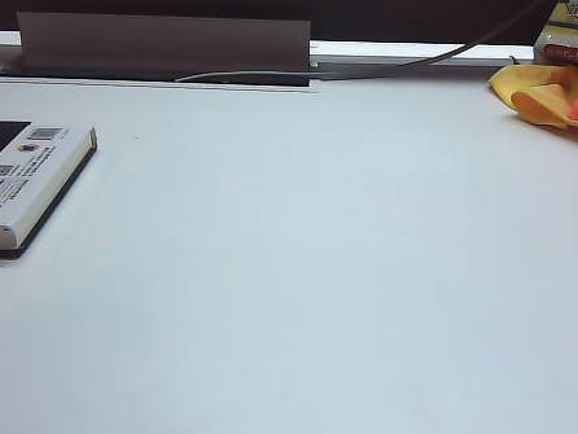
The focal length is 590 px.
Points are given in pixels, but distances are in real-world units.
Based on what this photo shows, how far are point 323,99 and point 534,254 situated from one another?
33.1cm

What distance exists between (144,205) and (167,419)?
0.687 feet

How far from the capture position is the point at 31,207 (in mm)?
403

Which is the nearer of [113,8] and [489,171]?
[489,171]

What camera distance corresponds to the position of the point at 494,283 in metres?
0.365

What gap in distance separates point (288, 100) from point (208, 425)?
1.463 feet

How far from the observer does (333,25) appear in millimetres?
777

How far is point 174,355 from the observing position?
0.309m

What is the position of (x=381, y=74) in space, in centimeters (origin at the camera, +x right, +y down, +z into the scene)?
(11.6, -17.8, 73.7)

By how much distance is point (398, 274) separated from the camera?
1.223 ft

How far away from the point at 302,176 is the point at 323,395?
23.9 cm

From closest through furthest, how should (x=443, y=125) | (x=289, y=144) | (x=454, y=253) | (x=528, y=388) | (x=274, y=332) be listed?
(x=528, y=388) < (x=274, y=332) < (x=454, y=253) < (x=289, y=144) < (x=443, y=125)

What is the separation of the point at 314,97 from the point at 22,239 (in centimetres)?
36.6

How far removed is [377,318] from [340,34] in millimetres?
540

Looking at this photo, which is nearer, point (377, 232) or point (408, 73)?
point (377, 232)

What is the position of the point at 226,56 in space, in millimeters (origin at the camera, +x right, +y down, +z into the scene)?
(-80, -206, 765)

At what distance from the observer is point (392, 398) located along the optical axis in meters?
0.284

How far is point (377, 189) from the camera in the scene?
0.472m

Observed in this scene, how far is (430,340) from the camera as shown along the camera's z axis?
0.320 metres

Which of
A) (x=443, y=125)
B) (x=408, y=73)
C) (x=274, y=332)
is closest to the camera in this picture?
(x=274, y=332)

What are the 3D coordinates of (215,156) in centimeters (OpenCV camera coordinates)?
(-6.4, -5.4, 52.4)

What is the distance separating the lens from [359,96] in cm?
66.5

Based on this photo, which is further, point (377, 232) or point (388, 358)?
point (377, 232)
